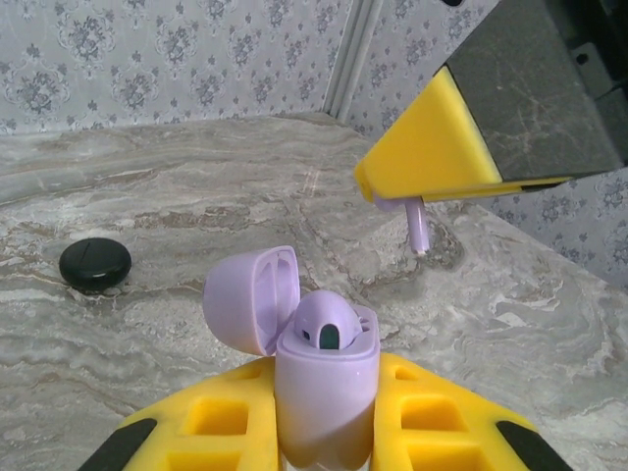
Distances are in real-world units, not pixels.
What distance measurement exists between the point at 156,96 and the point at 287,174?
0.225m

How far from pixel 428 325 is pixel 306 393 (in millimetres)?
330

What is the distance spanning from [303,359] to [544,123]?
0.086m

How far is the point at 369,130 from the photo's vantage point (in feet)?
2.689

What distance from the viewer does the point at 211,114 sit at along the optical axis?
639 millimetres

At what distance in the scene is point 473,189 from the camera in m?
0.110

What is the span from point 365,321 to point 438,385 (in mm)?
18

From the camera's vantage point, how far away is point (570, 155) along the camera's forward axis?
0.318 feet

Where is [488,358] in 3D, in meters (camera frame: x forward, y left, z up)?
(0.353, -0.163, -0.113)

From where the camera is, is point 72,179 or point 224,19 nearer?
point 72,179

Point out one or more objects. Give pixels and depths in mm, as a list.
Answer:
- charging case [327, 392]: 61 mm
- black disc [95, 264]: 286 mm

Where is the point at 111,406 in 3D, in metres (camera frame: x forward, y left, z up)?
(0.232, 0.122, -0.104)

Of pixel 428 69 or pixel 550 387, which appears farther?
pixel 428 69

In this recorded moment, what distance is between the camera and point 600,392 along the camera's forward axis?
359 mm

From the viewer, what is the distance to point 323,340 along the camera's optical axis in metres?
0.064

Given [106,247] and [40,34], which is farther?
[40,34]

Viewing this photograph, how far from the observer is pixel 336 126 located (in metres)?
0.747

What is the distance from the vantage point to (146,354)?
0.266 metres
